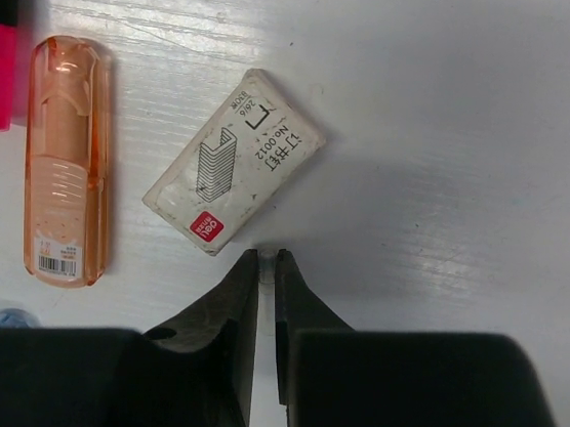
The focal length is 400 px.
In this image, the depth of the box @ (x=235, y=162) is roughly 12.1 cm.
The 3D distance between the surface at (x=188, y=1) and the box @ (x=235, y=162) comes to 5.1 cm.
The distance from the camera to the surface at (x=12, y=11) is 11.5 cm.
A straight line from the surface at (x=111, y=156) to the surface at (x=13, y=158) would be 3.6 cm long.
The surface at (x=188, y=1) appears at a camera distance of 12.0 cm.
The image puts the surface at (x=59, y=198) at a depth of 13.1 cm.
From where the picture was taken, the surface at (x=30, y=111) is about 12.3 cm away.
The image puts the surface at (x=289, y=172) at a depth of 12.3 cm.
